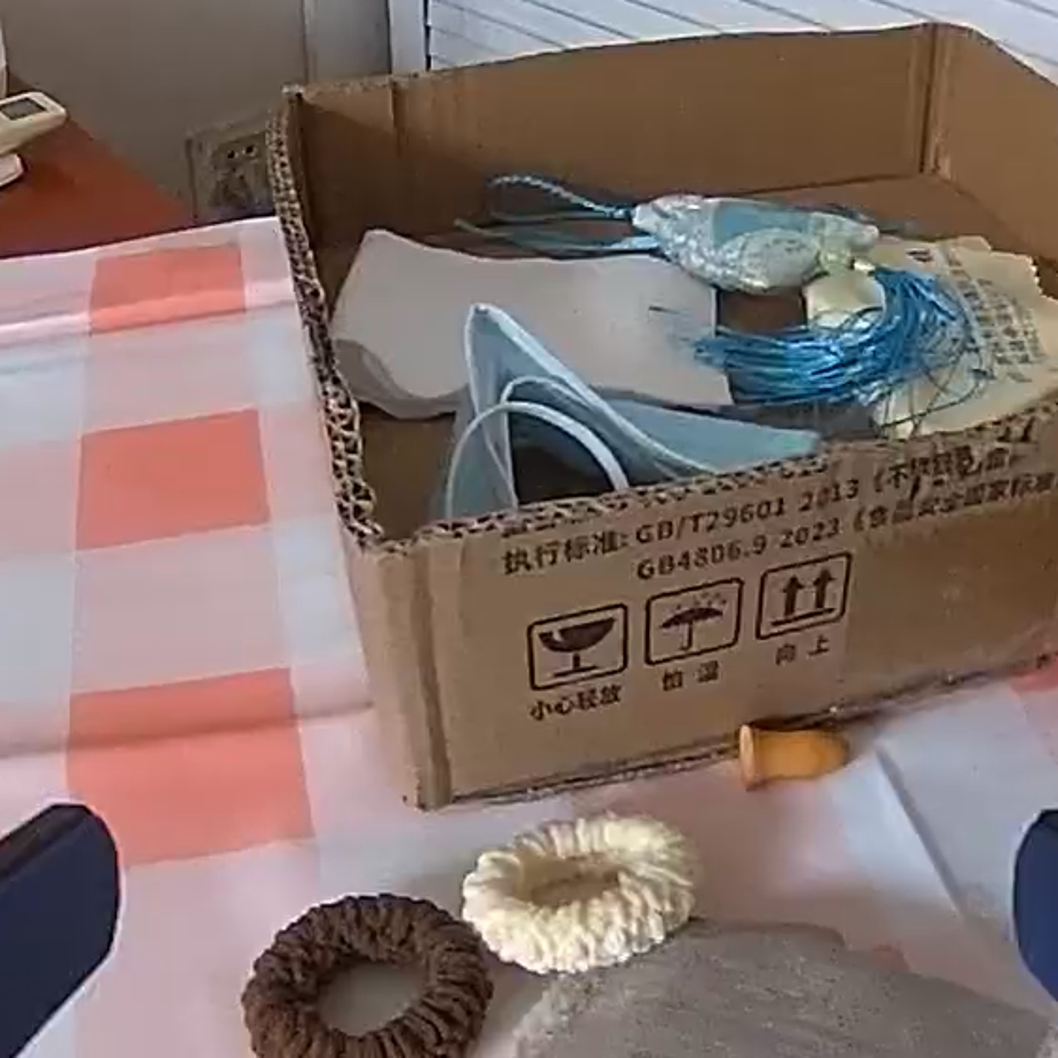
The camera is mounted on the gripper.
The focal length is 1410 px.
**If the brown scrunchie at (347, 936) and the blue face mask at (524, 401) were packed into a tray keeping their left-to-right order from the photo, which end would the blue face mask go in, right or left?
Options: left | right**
right

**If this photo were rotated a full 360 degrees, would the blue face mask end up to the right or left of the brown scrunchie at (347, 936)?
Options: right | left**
right

